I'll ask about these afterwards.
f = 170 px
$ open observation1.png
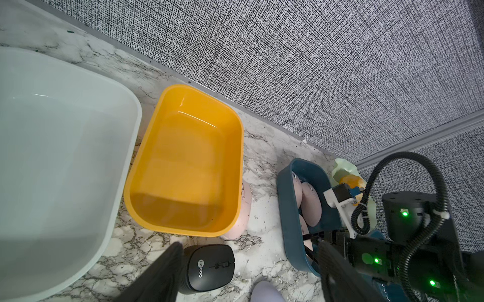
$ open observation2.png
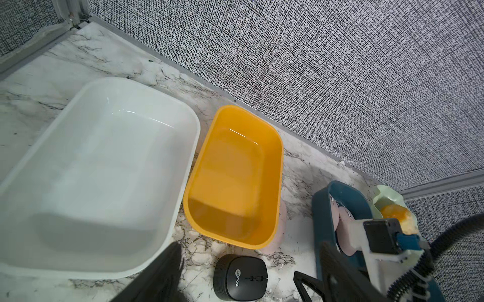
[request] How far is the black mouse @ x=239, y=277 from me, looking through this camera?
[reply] I'd say 25.5 cm.
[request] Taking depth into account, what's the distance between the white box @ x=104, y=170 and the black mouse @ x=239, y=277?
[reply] approx 25.2 cm
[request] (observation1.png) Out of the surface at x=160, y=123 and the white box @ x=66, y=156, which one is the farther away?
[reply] The surface at x=160, y=123 is the farther one.
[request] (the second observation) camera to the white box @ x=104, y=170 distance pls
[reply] About 25.3 cm.
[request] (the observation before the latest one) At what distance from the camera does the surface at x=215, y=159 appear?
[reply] The camera is 35.7 cm from the surface at x=215, y=159.
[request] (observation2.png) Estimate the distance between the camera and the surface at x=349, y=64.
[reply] The camera is 38.1 cm from the surface at x=349, y=64.
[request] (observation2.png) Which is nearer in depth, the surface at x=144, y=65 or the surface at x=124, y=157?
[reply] The surface at x=124, y=157 is closer.
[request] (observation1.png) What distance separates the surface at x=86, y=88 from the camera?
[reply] Somewhere near 24.5 cm.
